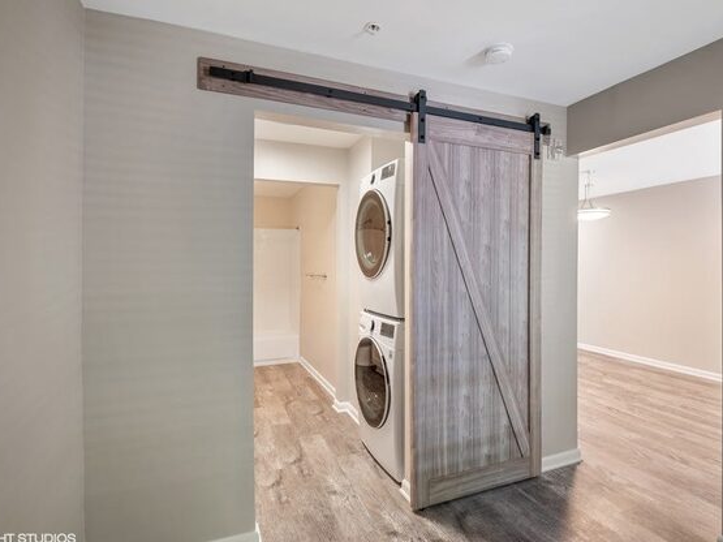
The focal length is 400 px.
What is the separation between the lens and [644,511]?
2.08 m

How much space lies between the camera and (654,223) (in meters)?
5.15

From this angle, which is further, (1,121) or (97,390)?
(97,390)

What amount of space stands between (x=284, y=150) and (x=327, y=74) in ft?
5.37

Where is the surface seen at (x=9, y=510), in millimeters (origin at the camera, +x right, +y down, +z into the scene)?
(-900, 615, 1099)

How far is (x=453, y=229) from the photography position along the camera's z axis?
226cm

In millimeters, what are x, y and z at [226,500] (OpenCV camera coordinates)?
(-614, 1051, 1889)

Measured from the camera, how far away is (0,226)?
1072 mm

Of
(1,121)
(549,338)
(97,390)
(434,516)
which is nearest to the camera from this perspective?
(1,121)

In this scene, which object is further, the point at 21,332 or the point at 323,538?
the point at 323,538

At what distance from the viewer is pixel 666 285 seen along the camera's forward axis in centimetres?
501

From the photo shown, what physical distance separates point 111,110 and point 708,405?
513cm

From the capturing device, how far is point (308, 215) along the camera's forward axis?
16.9 feet

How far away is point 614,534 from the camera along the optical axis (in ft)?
6.26

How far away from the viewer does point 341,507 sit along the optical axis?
223cm

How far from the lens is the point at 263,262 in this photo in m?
6.10

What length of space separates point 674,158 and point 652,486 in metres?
3.12

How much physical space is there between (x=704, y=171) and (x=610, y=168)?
113cm

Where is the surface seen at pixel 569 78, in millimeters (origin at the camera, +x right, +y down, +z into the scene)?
(1183, -1088, 2213)

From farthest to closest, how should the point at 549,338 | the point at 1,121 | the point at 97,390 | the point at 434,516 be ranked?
the point at 549,338
the point at 434,516
the point at 97,390
the point at 1,121

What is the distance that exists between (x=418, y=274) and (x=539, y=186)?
3.33 ft

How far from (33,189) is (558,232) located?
8.56 ft

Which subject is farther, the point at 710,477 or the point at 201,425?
the point at 710,477
